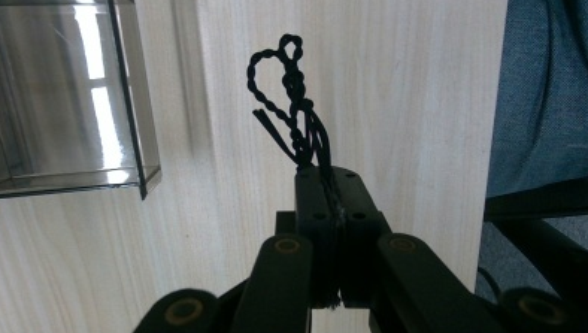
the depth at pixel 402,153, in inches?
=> Roughly 7.4 inches
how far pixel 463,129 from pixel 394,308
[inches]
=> Roughly 6.1 inches
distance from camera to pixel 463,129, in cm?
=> Roughly 18.5 centimetres
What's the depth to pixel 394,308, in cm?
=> Roughly 6.2 centimetres
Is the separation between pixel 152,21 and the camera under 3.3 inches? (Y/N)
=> N
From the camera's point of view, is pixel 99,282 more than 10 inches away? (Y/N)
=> N
